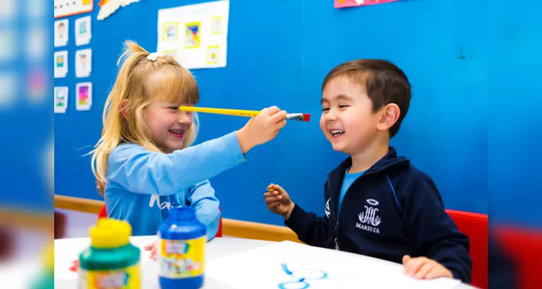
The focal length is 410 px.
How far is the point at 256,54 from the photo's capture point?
1368 mm

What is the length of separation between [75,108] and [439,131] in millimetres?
1537

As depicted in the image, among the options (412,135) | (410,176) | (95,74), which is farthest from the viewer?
(95,74)

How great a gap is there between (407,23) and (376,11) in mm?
97

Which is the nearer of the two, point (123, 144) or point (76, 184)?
point (123, 144)

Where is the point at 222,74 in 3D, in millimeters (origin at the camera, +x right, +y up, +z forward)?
(-172, 249, 1458)

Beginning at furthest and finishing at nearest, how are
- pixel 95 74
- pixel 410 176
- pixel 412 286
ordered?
pixel 95 74, pixel 410 176, pixel 412 286

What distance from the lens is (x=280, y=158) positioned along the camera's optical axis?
134 cm

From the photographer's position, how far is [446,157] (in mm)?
1068

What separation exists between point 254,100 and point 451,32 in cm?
63

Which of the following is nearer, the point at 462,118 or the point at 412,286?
the point at 412,286

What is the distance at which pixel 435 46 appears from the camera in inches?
42.1

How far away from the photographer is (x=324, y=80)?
109 cm

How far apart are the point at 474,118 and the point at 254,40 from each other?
0.72 meters

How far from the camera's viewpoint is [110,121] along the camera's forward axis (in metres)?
1.03

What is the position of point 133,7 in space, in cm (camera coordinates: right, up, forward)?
(-56, 55, 165)

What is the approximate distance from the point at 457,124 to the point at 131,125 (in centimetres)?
82

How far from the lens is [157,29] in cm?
159

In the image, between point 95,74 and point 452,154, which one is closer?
point 452,154

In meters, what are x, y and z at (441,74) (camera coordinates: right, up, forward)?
(0.45, 0.18, 1.07)

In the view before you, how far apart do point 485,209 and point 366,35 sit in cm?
56

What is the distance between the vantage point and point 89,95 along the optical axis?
5.90 ft

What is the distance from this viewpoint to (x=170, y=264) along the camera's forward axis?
1.60 ft
